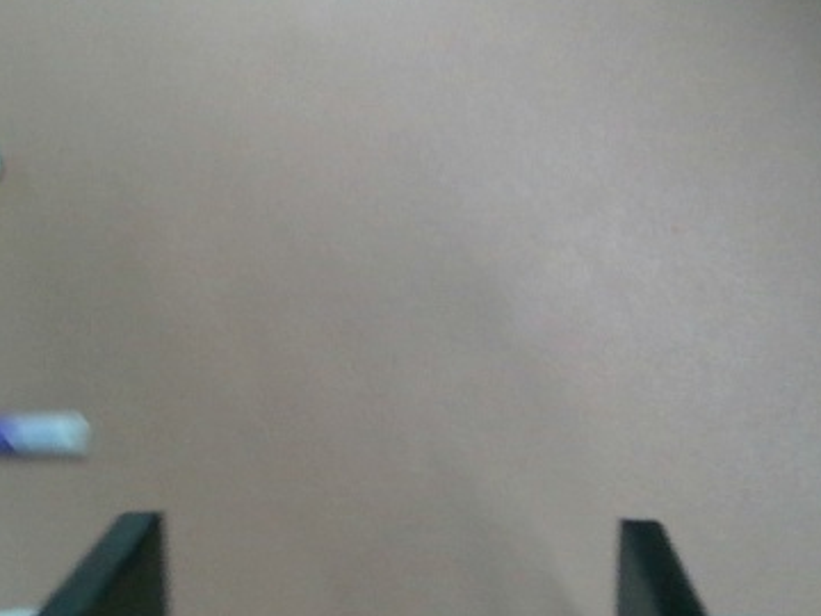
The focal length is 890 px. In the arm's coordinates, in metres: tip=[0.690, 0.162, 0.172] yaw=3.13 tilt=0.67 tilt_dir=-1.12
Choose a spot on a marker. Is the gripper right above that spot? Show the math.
Marker: pixel (7, 434)
Spot straight below the gripper: (589, 605)
Offset right in the picture ~ -0.269 m
Offset up in the picture ~ 0.084 m
Picture right, in the arm's axes = (cos(yaw), sin(yaw)) = (cos(3.13), sin(3.13)) = (-1.000, 0.012)
Picture up, in the arm's axes = (-sin(yaw), cos(yaw)) = (-0.012, -1.000)
Move = offset right * picture right + offset up * picture up = -0.269 * (-1.000, 0.012) + 0.084 * (-0.012, -1.000) = (0.268, -0.087) m
New position = tip + move = (0.690, 0.162) + (0.268, -0.087) = (0.958, 0.075) m
Length of the move = sqrt(0.268**2 + (-0.087)**2) = 0.282 m
Lined up (within 0.02 m)? 0.282 >= 0.02, so no
